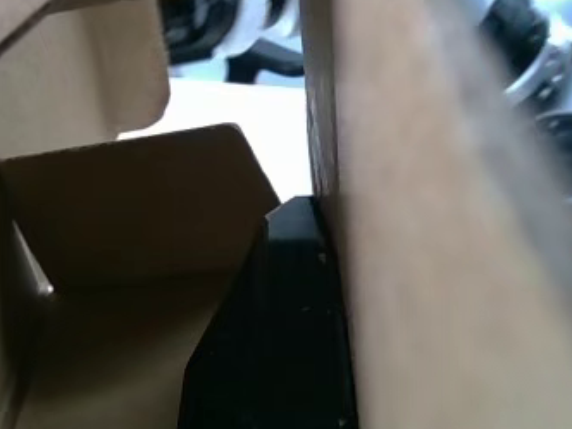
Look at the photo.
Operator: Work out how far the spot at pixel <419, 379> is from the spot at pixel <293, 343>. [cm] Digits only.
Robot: 1.3
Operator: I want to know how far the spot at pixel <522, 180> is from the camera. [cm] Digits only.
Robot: 4.4
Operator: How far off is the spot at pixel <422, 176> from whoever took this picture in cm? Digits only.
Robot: 5.4
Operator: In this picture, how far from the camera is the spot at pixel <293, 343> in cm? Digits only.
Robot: 6.6
